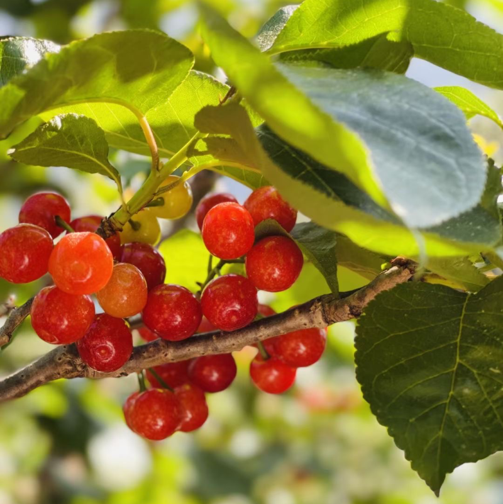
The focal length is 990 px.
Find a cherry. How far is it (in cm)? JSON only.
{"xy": [81, 263], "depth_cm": 23.0}
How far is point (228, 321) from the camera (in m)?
0.253
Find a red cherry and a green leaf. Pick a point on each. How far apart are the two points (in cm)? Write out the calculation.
Red cherry: pixel (61, 316), depth ≈ 24.1 cm
Green leaf: pixel (68, 146), depth ≈ 24.5 cm
Difference in the image plane ≈ 4.2 cm
Depth difference = 24.5 - 24.1 = 0.4 cm
Total distance = √(difference in the image plane² + depth difference²) = √(4.2² + 0.4²) = 4.2 cm
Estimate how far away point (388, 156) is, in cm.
17.7
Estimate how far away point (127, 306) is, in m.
0.249
